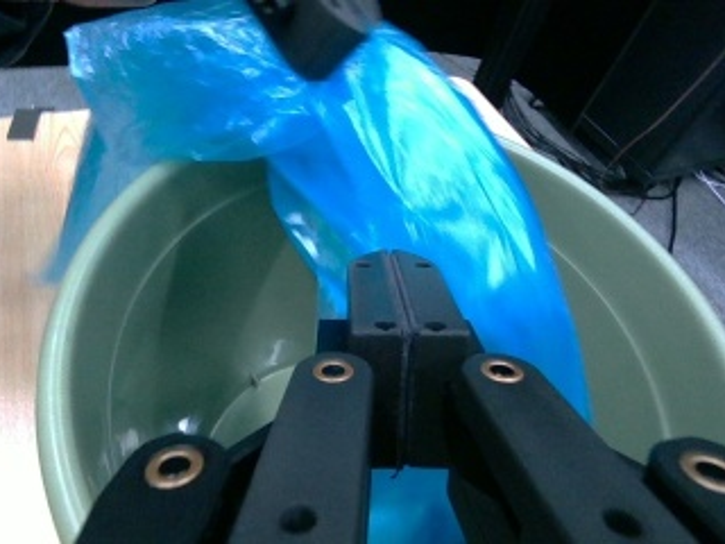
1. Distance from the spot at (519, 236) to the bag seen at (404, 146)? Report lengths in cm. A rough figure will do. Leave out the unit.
4
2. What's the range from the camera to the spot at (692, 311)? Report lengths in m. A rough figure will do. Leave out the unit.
0.18
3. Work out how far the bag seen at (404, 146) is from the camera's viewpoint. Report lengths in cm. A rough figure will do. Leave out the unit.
15
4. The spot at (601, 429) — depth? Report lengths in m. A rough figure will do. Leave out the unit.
0.20
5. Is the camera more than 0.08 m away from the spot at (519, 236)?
yes
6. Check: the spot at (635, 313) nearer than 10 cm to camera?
no
